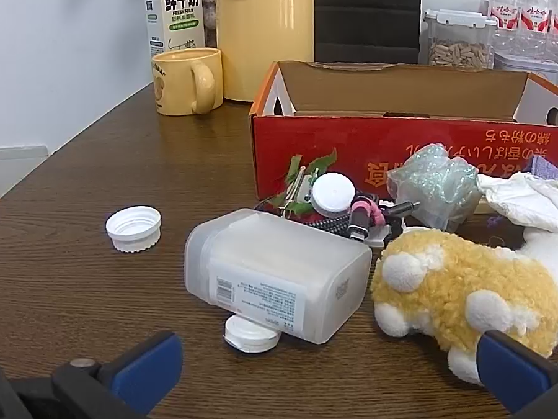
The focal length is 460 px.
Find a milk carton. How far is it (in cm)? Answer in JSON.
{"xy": [173, 0], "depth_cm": 62.2}
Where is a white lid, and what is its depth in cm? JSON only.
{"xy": [248, 336], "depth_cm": 22.3}
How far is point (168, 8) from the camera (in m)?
0.624
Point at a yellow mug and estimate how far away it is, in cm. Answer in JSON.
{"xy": [186, 76], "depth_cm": 55.2}
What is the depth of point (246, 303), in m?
0.226
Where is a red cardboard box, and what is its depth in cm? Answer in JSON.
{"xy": [504, 103], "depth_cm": 56.4}
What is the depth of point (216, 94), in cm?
59.9
